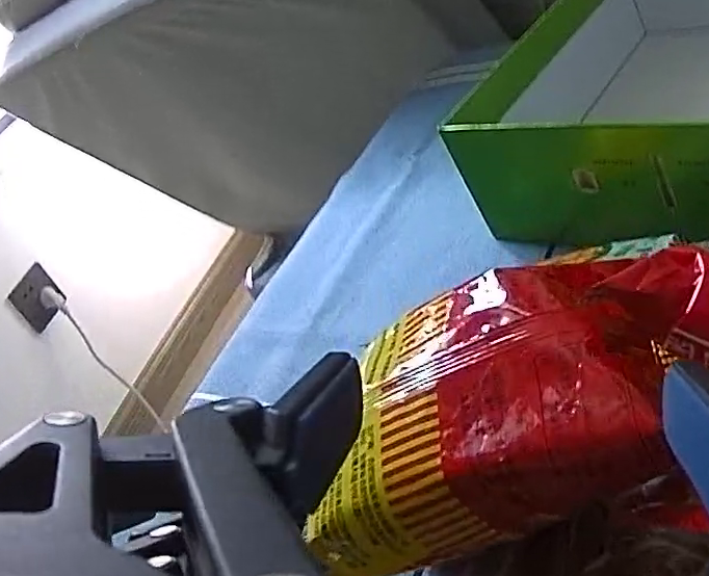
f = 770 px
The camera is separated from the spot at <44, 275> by 1217 mm.
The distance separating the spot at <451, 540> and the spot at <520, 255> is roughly 204 mm.
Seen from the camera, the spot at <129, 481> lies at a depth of 93 mm.
